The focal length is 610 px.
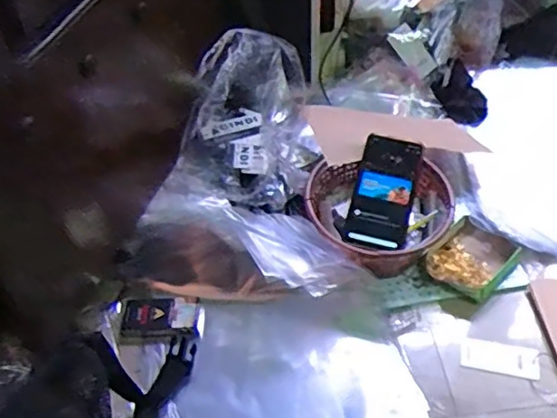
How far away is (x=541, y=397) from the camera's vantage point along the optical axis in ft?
2.28

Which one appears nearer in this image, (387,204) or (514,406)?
(514,406)

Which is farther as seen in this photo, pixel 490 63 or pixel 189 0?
pixel 490 63

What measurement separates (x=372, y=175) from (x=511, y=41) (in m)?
0.53

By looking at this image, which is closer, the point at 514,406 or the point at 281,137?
the point at 514,406

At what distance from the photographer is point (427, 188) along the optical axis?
81.6cm

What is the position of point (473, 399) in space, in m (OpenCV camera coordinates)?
(0.223, 0.217, 0.698)

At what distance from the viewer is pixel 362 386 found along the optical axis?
2.238ft

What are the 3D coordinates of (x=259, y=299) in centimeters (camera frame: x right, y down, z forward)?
(-2.4, 12.0, 80.7)

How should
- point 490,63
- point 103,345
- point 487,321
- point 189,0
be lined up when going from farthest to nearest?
point 490,63, point 189,0, point 487,321, point 103,345

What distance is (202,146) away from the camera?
828 mm

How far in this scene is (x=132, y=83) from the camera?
852mm

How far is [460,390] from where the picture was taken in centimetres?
70.7

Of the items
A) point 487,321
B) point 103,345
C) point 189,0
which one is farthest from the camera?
point 189,0

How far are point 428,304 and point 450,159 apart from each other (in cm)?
23.2

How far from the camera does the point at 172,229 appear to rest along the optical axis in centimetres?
80.2

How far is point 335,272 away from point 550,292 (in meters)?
0.29

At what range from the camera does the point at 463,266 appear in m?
0.81

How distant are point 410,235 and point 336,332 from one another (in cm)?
15.9

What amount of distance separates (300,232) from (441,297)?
0.20 meters

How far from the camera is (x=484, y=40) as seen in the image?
3.443 feet

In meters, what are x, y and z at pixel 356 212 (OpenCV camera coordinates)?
(0.099, 0.004, 0.776)

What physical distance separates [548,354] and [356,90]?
488 millimetres
